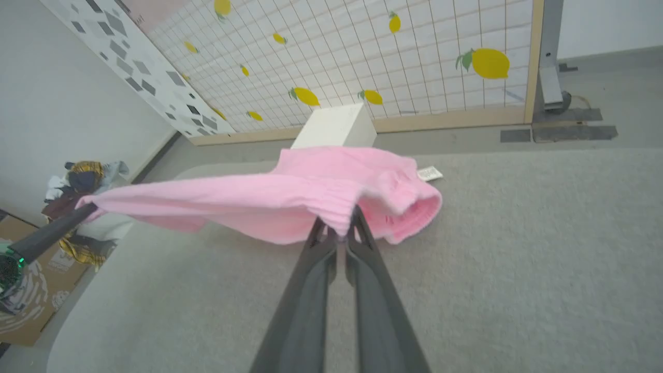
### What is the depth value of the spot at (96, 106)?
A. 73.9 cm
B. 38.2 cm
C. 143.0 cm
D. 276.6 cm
C

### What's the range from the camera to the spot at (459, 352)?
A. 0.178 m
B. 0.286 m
A

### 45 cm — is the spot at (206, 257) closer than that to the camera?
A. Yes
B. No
A

